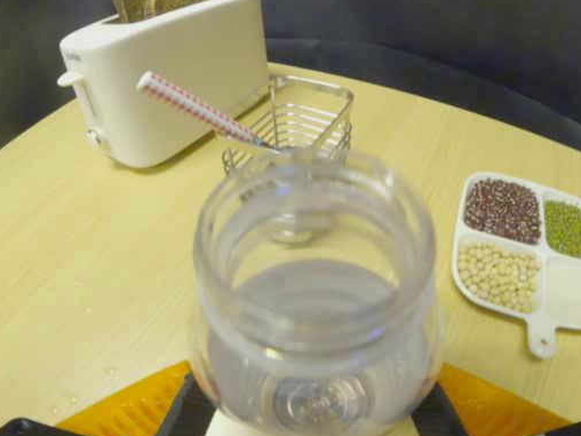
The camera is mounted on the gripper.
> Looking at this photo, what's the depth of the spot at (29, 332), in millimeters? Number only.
261
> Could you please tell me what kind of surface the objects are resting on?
They are on a light wood-coloured table with a curved edge.
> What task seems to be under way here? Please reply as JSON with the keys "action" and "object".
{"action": "holding or moving", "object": "clear glass jar"}
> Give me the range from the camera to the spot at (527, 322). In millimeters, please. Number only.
209
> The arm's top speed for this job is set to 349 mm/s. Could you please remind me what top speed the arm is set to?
349 mm/s
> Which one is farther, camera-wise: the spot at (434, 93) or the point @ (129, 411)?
spot at (434, 93)
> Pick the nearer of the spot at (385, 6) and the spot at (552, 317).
spot at (552, 317)
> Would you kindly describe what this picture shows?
A clear glass jar is held close to the camera above a table with a white toaster, a wire basket, a red-and-white patterned stick and a white divided tray of beans.
